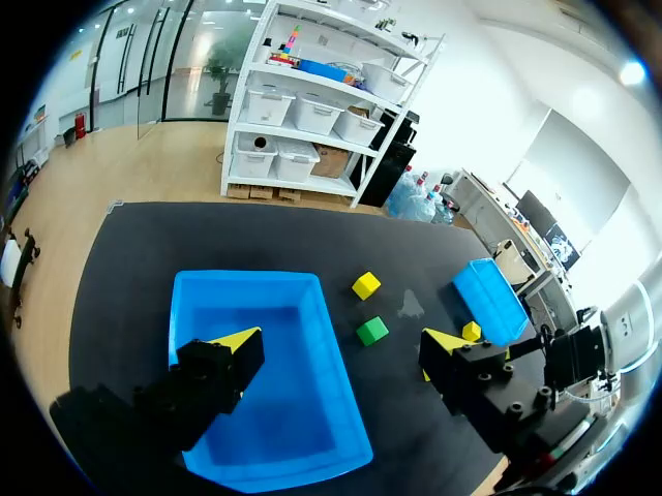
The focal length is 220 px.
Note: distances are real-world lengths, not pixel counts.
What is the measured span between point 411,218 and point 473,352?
1.859 m

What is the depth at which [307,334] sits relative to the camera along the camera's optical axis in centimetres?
26.5

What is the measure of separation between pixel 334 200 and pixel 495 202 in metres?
1.854

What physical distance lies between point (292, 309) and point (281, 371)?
0.090m

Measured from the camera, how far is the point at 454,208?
207.3cm

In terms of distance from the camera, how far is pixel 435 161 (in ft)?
8.071

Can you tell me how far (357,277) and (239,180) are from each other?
1330 mm

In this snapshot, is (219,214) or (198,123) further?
(198,123)

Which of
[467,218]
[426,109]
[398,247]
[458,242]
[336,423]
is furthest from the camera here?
[467,218]

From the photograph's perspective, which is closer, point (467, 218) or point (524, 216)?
point (524, 216)

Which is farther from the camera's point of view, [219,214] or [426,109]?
[426,109]

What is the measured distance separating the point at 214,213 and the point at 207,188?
1356 millimetres

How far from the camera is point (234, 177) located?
1.327 meters

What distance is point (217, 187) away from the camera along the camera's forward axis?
4.696ft

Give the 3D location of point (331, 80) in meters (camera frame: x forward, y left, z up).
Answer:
(1.009, 0.057, 1.039)

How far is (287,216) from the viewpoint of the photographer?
16.44 inches

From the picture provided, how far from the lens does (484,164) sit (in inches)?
103.54

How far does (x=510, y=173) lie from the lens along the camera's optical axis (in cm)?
286.5

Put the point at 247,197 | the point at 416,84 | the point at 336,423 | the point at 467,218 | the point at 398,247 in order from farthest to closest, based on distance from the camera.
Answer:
1. the point at 467,218
2. the point at 247,197
3. the point at 416,84
4. the point at 398,247
5. the point at 336,423

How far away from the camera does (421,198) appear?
1748mm

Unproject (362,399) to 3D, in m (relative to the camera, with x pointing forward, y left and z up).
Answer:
(0.243, -0.029, -0.197)

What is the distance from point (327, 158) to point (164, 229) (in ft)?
4.901

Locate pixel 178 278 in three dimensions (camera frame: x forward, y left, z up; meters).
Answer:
(0.183, 0.172, -0.028)
